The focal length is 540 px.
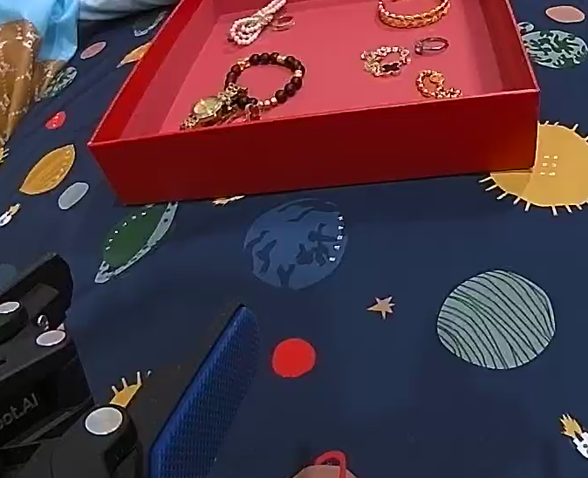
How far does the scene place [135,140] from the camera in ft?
0.914

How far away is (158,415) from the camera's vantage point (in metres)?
0.082

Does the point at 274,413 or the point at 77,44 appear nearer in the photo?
the point at 274,413

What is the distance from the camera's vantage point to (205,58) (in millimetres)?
417

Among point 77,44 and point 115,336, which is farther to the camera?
point 77,44

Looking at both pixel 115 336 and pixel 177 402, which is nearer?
pixel 177 402

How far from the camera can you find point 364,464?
0.194 meters

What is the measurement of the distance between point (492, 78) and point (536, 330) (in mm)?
178

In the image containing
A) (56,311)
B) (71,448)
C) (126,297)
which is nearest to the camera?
(71,448)

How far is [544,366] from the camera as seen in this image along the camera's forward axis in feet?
0.640

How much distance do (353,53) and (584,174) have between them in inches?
7.56

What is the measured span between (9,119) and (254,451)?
39.6 centimetres

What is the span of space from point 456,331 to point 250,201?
134 millimetres

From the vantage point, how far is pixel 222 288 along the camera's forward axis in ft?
0.867

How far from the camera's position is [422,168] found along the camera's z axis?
0.266 meters

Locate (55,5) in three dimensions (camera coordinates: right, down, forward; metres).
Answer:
(-0.260, -0.221, 0.483)

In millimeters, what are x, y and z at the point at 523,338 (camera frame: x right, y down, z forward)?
(92, 43, 206)

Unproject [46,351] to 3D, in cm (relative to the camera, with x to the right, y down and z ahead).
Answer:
(-5.3, 2.4, 10.4)

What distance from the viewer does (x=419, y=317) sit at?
0.747 ft

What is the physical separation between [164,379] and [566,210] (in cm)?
21.6

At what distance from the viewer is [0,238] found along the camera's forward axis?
1.119ft

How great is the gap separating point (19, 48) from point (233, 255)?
13.86 inches

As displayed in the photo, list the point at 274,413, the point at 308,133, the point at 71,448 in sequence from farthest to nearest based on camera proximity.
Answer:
the point at 308,133 > the point at 274,413 > the point at 71,448
